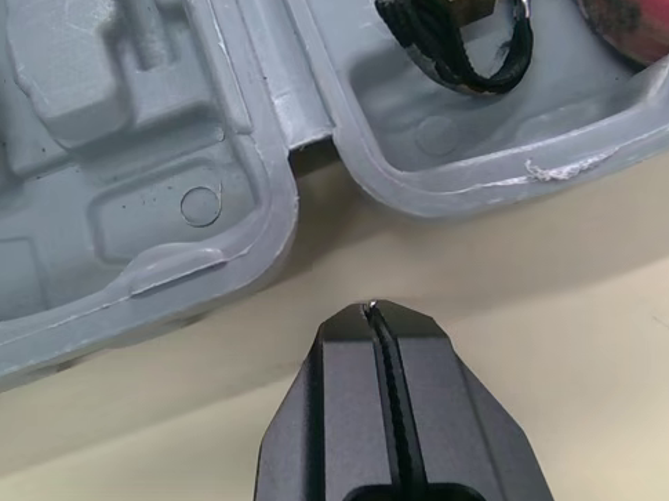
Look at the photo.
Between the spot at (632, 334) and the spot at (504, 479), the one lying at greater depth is the spot at (632, 334).
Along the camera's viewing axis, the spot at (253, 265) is 8.8 centimeters out.
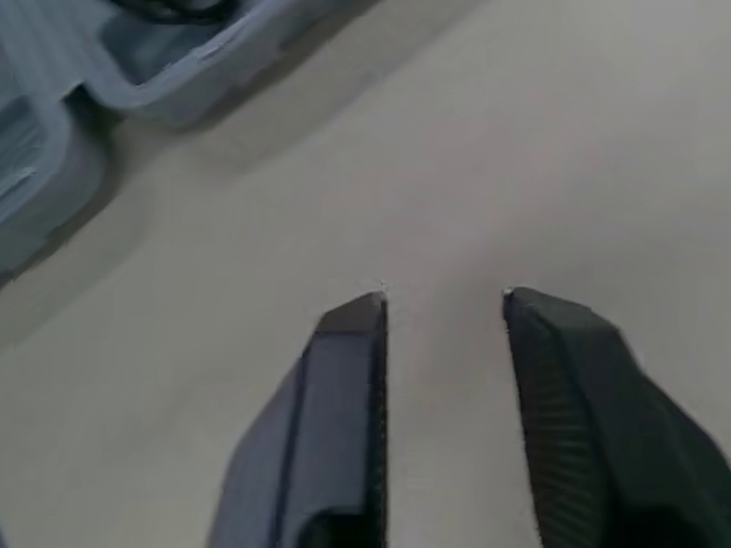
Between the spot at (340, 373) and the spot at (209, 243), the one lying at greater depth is the spot at (209, 243).
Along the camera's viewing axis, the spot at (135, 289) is 16.3 centimeters out.
